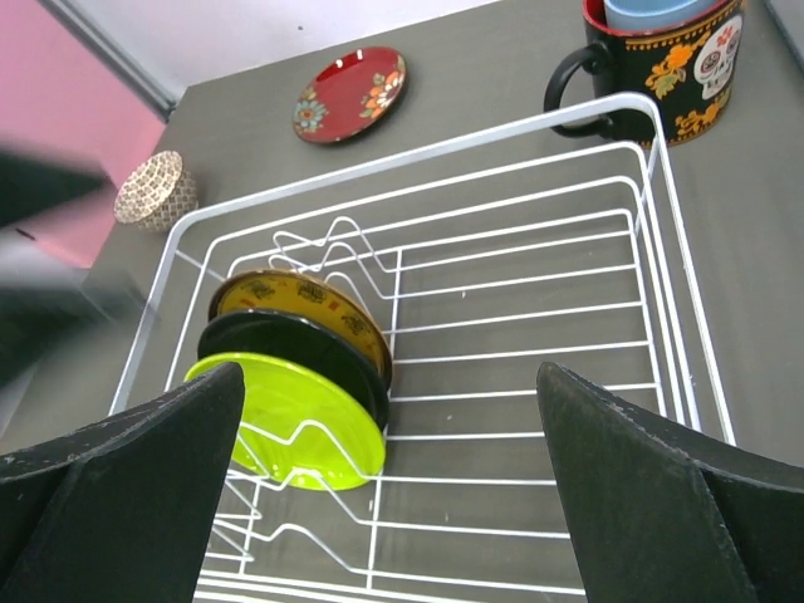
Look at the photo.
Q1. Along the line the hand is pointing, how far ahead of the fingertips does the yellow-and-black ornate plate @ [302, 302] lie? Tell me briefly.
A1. Estimated 0.155 m.

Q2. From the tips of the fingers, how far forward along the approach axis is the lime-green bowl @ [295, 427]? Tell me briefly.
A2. 0.073 m ahead.

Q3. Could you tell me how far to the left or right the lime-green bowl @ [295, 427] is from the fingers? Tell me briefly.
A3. Close to 0.069 m left.

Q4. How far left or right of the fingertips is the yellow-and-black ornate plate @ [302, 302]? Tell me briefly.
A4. Around 0.069 m left.

